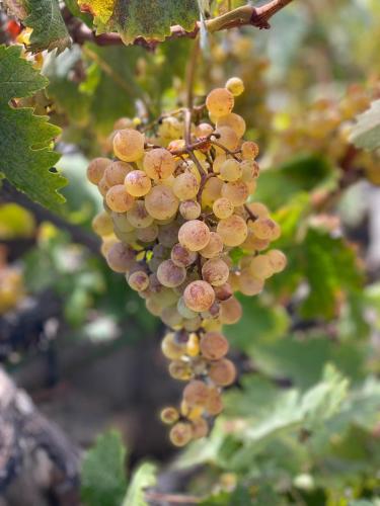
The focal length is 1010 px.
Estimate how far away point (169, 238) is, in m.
0.462
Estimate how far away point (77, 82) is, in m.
0.576
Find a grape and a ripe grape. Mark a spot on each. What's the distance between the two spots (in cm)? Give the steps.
Grape: at (161, 202), depth ≈ 44.7 cm
Ripe grape: at (129, 145), depth ≈ 45.4 cm
Gap in the image plane ≈ 3.0 cm
Depth gap = 45.4 - 44.7 = 0.7 cm
Straight-line distance = √(gap in the image plane² + depth gap²) = √(3.0² + 0.7²) = 3.1 cm
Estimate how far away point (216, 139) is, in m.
0.467
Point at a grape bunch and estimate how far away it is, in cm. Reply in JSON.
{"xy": [187, 239], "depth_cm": 43.5}
